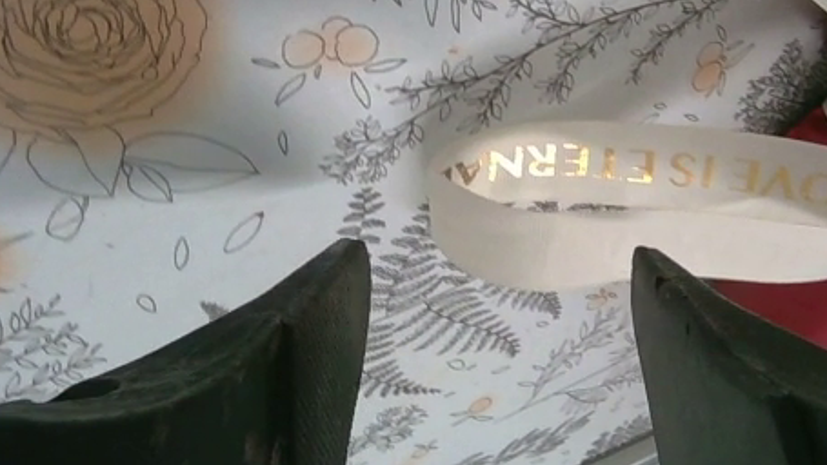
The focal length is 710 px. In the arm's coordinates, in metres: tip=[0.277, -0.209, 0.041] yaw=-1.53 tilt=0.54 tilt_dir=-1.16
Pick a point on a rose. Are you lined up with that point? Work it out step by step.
Rose: pixel (69, 26)
Spot straight below the gripper: (453, 197)
Offset right in the image ~ -0.062 m
Offset up in the image ~ 0.055 m
Image right, in the arm's axes = (cos(yaw), sin(yaw)) = (cos(-1.53), sin(-1.53)) = (0.041, -0.999)
Image up, in the arm's axes = (-sin(yaw), cos(yaw)) = (0.999, 0.041)
Move = offset right * image right + offset up * image up = -0.062 * (0.041, -0.999) + 0.055 * (0.999, 0.041) = (0.052, 0.064) m
Target = tip + move = (0.277, -0.209) + (0.052, 0.064) = (0.329, -0.145) m
Distance to move = sqrt(0.052**2 + 0.064**2) = 0.082 m
Lined up (within 0.02 m)? 0.082 >= 0.02, so no
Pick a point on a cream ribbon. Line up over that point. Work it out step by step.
Cream ribbon: pixel (747, 207)
Spot straight below the gripper: (453, 197)
Offset right in the image ~ 0.068 m
Offset up in the image ~ -0.011 m
Image right, in the arm's axes = (cos(yaw), sin(yaw)) = (cos(-1.53), sin(-1.53)) = (0.041, -0.999)
Image up, in the arm's axes = (-sin(yaw), cos(yaw)) = (0.999, 0.041)
Move = offset right * image right + offset up * image up = 0.068 * (0.041, -0.999) + (-0.011) * (0.999, 0.041) = (-0.008, -0.068) m
Target = tip + move = (0.277, -0.209) + (-0.008, -0.068) = (0.269, -0.277) m
Distance to move = sqrt((-0.008)**2 + (-0.068)**2) = 0.068 m
Lined up already (within 0.02 m)? 0.068 >= 0.02, so no
